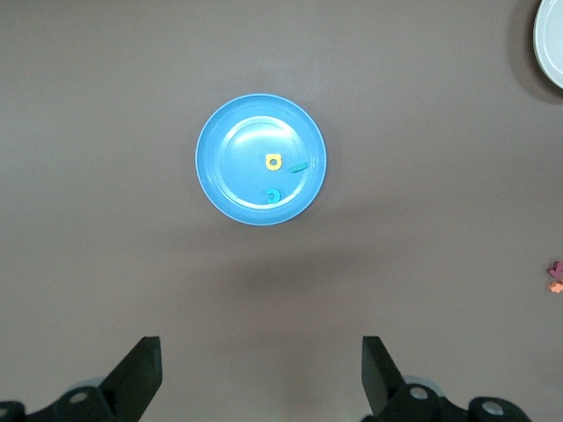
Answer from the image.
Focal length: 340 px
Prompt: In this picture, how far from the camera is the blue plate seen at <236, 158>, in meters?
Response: 0.531

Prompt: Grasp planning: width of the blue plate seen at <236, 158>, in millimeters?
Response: 199

